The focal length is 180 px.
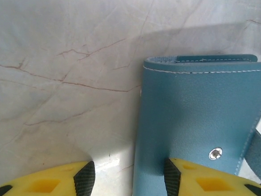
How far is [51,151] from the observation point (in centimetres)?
7.5

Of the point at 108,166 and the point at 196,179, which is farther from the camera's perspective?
the point at 108,166

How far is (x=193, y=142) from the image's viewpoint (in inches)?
3.66

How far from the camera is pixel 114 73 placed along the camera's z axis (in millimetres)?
77

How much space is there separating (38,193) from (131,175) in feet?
0.209

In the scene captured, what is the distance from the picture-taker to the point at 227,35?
10.6 centimetres

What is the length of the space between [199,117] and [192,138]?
0.49 inches

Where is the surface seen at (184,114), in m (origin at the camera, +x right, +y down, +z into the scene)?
(0.026, 0.008, 0.084)

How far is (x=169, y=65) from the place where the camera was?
73mm

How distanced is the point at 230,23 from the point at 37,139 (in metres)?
0.119

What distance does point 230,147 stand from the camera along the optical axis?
0.103m

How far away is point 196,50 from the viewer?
97 millimetres

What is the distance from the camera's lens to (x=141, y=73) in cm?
8.4

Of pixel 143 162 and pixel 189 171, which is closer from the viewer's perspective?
pixel 189 171

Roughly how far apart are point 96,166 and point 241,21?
4.73 inches

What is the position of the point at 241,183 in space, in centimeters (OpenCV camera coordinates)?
(4.0, 3.1, 6.4)

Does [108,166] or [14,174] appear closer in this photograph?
[14,174]
